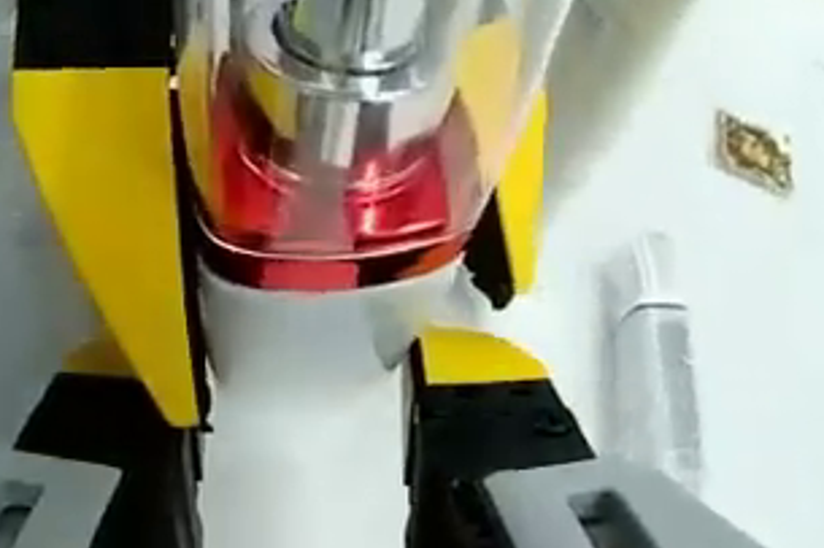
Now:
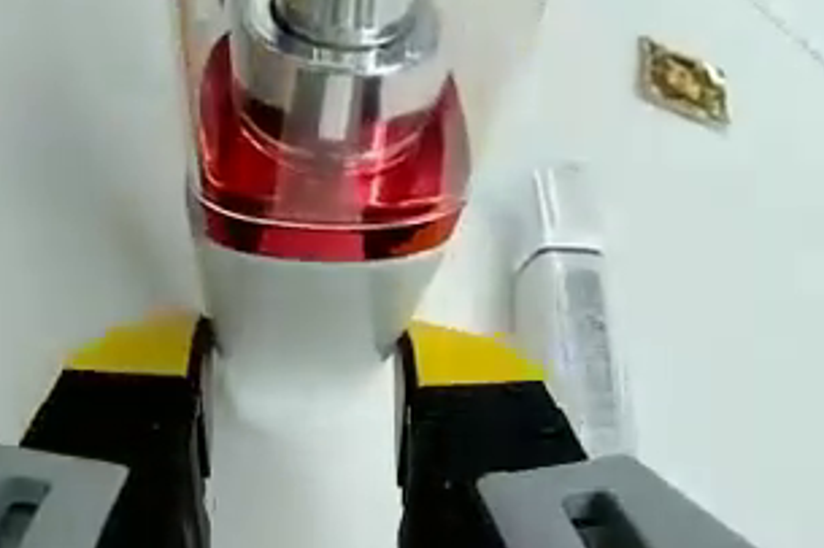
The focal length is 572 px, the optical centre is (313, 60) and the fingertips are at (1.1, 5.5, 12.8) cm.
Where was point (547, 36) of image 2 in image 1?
[637, 114]
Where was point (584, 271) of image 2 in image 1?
[675, 324]
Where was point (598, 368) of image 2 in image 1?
[684, 410]
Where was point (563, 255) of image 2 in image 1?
[657, 310]
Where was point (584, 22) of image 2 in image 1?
[669, 98]
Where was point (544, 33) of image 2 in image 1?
[635, 111]
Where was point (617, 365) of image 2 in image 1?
[697, 405]
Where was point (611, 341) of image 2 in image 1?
[694, 384]
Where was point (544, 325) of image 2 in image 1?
[640, 371]
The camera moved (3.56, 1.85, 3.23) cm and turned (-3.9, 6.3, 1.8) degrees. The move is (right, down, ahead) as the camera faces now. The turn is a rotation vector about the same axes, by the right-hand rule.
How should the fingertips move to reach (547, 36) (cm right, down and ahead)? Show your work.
Same point in image 1: (637, 114)
Lens distortion: too large to triangulate
Depth ≈ 31.5 cm
Right of the camera ≈ 13.6 cm
Down from the camera ≈ -1.4 cm
Offset = (right, down, depth) - fingertips = (13.6, -1.4, 31.5) - (1.1, 5.5, 12.8) = (12.5, -6.9, 18.7) cm
If I closed now, would that point be between the fingertips? no
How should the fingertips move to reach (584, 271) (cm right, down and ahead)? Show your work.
Same point in image 1: (675, 324)
Lens distortion: too large to triangulate
Depth ≈ 16.7 cm
Right of the camera ≈ 9.1 cm
Down from the camera ≈ 7.1 cm
Offset = (right, down, depth) - fingertips = (9.1, 7.1, 16.7) - (1.1, 5.5, 12.8) = (8.0, 1.6, 3.9) cm
If I closed now, would that point be between the fingertips? no
